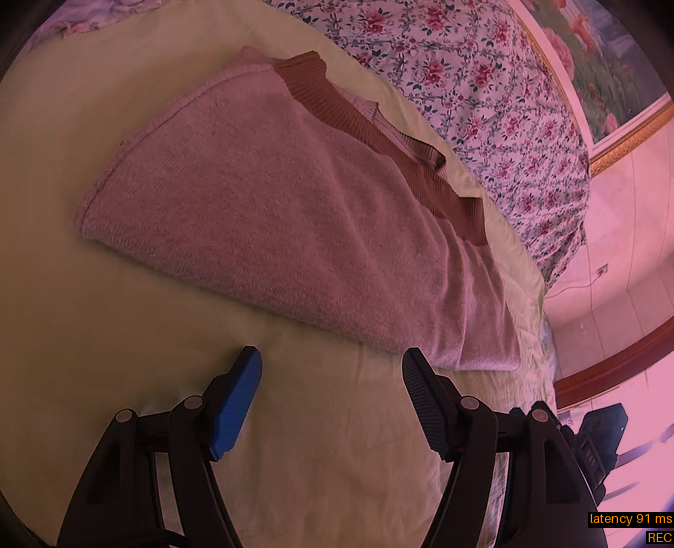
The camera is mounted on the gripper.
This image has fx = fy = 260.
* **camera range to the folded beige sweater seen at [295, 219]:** 6 inches
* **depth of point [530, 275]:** 25 inches
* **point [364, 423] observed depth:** 5 inches
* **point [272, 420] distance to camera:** 4 inches
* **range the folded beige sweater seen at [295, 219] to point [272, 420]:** 4 inches
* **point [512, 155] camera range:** 17 inches
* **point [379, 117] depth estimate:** 12 inches
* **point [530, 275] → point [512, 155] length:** 15 inches
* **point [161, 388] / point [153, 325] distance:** 1 inch
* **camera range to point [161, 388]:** 3 inches
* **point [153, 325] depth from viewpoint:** 3 inches
